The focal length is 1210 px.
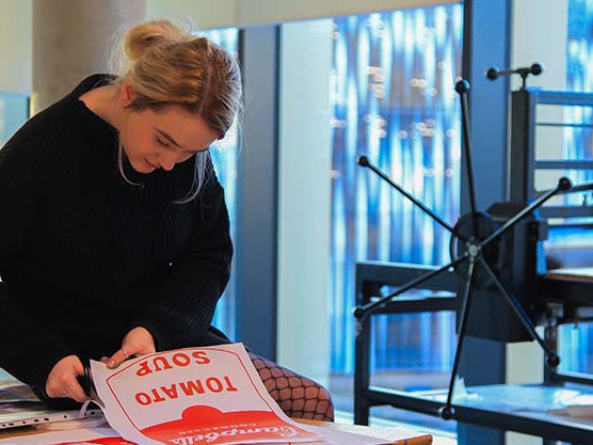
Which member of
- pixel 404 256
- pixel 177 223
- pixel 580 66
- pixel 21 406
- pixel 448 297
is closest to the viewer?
pixel 21 406

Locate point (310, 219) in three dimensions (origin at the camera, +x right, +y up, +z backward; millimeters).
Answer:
(65, 15, -5488)

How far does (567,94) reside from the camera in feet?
10.6

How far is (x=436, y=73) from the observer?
5.07 m

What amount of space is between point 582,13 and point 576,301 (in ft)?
5.68

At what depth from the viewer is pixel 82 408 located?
1844 mm

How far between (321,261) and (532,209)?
259 centimetres

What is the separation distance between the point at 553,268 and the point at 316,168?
7.91 feet

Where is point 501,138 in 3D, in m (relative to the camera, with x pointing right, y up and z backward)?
(0.76, 0.31, -4.49)

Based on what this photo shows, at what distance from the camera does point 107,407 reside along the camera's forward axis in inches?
69.5

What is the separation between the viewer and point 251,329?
5.51 meters

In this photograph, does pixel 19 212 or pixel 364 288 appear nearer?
pixel 19 212

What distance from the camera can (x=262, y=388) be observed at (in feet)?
6.25

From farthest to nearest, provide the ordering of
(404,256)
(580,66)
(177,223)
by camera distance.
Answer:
(404,256) > (580,66) > (177,223)

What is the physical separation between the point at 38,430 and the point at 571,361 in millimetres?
3072

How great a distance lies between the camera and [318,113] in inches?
214

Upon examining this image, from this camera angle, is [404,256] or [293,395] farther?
[404,256]

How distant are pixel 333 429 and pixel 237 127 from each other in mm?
689

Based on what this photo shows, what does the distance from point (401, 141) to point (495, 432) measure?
1.35m

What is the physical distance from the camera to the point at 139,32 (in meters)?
2.13

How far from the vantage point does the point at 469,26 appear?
4409mm

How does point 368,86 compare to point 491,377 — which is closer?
point 491,377

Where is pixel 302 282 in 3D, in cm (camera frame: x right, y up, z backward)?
(3, -27, -550)
